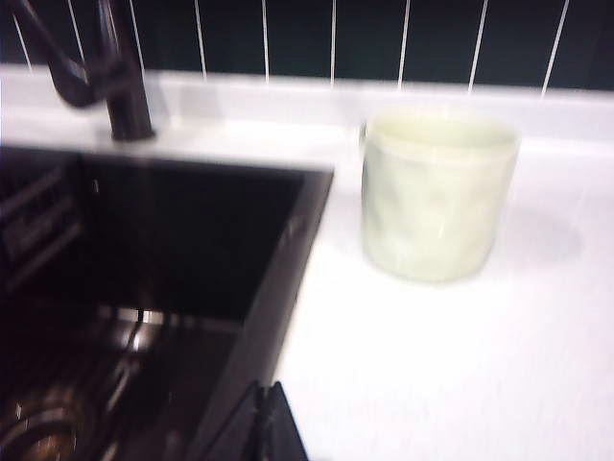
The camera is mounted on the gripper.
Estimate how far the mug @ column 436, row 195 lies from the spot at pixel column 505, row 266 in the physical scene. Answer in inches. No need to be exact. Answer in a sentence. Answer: The actual distance between the spot at pixel column 505, row 266 and the mug @ column 436, row 195 is close to 4 inches.
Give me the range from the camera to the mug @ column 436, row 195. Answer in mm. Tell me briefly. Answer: The mug @ column 436, row 195 sits 239 millimetres from the camera.
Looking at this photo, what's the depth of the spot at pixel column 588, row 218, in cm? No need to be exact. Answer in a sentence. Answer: Looking through the camera, the spot at pixel column 588, row 218 is about 35 centimetres away.
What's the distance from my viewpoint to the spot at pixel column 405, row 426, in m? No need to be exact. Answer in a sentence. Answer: Along the camera's viewing axis, the spot at pixel column 405, row 426 is 0.20 metres out.
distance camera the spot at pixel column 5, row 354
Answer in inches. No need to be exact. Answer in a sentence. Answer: Measured from the camera, the spot at pixel column 5, row 354 is 16 inches away.
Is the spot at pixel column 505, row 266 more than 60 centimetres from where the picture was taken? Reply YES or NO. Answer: NO.
